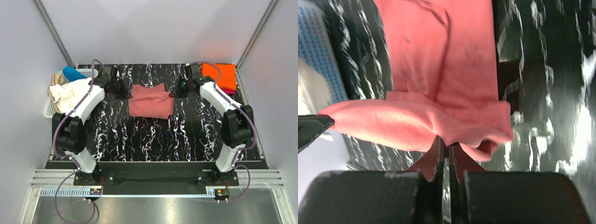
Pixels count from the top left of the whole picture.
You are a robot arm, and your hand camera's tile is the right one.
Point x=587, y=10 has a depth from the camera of 173 mm.
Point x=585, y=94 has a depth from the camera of 198 mm.
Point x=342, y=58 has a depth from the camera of 474 mm.
